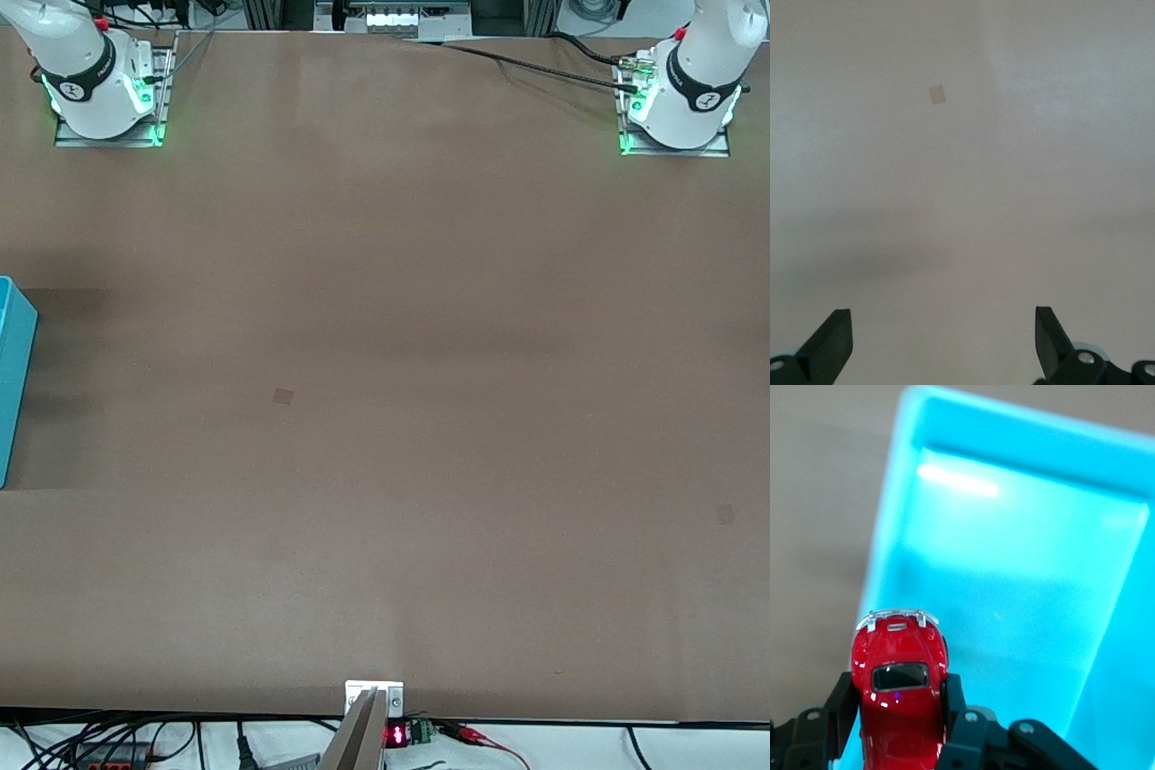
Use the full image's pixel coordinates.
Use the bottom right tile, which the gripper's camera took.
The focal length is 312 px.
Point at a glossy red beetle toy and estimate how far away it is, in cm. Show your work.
Pixel: (898, 678)
Edges: (857, 689), (940, 689)
Size in pixels = 940 - 857 = 83 px
Actual size ≈ 3.6 cm
Depth = focal length · actual size / size in pixels = 312 · 3.6 / 83 = 13.5 cm
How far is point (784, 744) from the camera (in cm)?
10.8
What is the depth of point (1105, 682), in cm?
29.2
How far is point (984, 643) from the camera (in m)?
0.324
